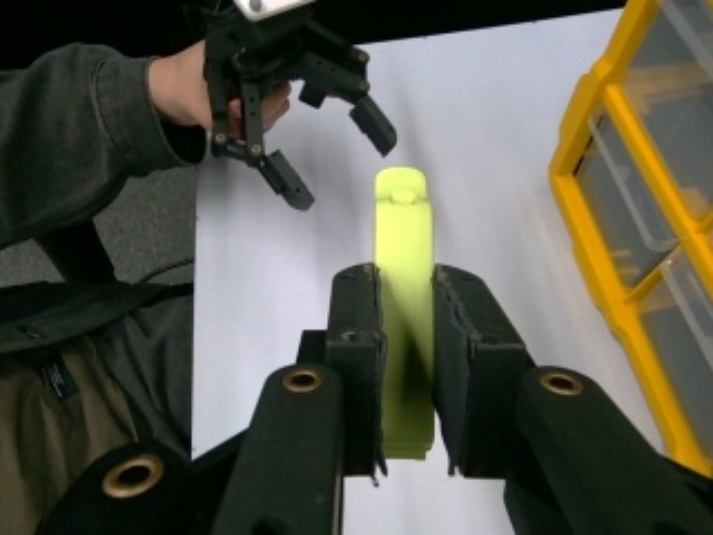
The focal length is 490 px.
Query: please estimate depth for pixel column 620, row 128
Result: 31.9 cm
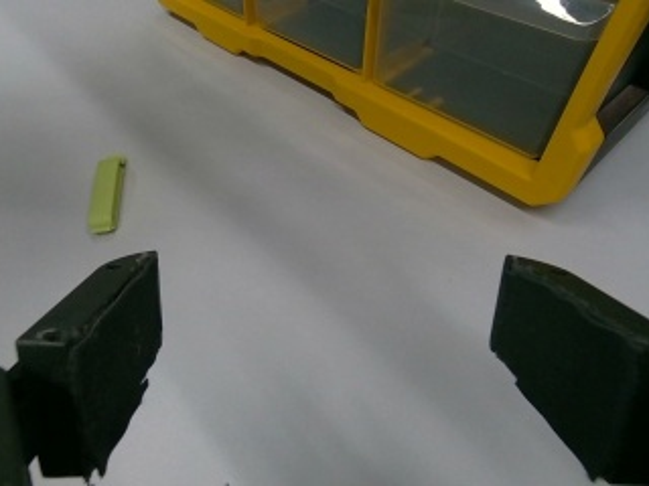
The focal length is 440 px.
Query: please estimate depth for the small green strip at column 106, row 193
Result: 24.7 cm
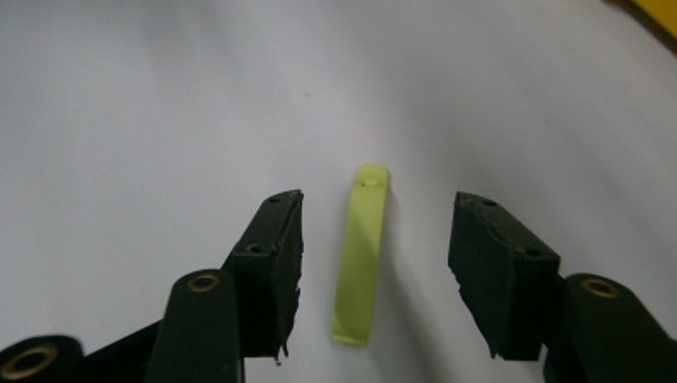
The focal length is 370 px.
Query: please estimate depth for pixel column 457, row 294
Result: 13.2 cm
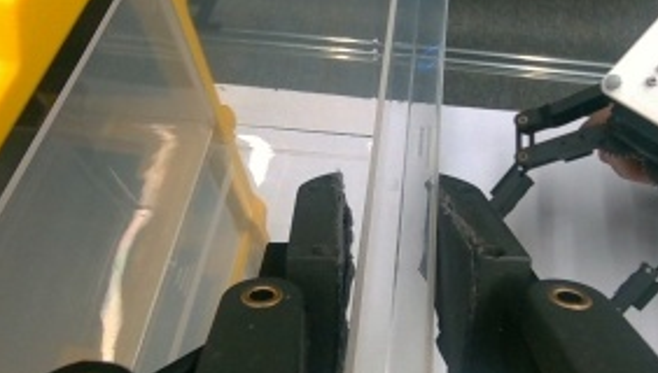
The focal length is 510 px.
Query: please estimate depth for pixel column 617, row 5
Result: 150.5 cm
